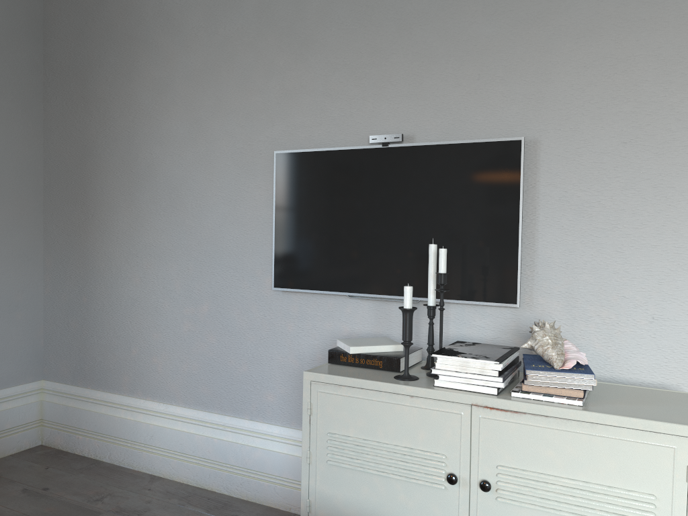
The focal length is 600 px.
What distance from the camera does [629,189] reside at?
2.00 metres

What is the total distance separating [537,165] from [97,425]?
255 cm

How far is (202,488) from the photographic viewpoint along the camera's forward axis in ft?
9.27

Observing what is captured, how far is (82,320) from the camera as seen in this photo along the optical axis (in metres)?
3.24

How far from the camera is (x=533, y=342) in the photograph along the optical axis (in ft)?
5.84

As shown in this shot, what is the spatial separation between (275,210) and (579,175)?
1240 mm

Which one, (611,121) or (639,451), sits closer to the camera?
(639,451)

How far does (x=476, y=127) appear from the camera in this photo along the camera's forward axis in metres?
2.23

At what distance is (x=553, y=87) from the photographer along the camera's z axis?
2.10 m

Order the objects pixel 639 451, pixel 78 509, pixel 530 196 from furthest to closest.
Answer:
1. pixel 78 509
2. pixel 530 196
3. pixel 639 451

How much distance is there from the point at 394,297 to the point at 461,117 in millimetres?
734

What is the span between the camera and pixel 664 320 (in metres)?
1.96

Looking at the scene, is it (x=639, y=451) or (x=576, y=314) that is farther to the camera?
(x=576, y=314)

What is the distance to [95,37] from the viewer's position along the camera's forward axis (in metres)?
3.14

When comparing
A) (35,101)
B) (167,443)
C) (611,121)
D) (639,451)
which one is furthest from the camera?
(35,101)

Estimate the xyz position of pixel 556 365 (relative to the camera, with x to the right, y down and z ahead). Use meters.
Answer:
(0.61, 0.32, 1.70)

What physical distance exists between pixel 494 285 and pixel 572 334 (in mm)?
317

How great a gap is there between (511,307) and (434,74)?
0.93m

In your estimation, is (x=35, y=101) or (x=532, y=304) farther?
(x=35, y=101)

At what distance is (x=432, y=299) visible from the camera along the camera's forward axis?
206cm

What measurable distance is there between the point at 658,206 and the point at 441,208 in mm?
729

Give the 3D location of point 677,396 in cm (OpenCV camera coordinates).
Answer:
(99, 42, 176)

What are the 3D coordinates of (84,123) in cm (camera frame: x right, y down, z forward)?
(-139, -70, 320)
